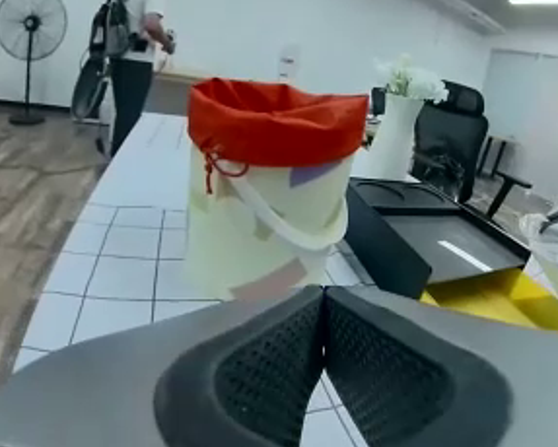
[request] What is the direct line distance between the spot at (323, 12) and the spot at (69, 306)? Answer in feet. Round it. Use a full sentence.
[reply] Measured in 3D, the distance from the spot at (323, 12) to the spot at (69, 306) is 13 feet.
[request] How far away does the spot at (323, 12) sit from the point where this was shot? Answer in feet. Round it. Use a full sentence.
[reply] Relative to the camera, the spot at (323, 12) sits at a depth of 10 feet.
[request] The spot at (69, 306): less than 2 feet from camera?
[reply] yes
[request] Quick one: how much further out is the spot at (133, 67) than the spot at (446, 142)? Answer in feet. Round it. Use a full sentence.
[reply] The spot at (133, 67) is more remote from the camera than the spot at (446, 142) by 1 foot.
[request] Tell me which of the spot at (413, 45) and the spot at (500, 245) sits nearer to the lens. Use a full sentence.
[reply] The spot at (413, 45) and the spot at (500, 245) differ in depth, and the closer of them is the spot at (500, 245).
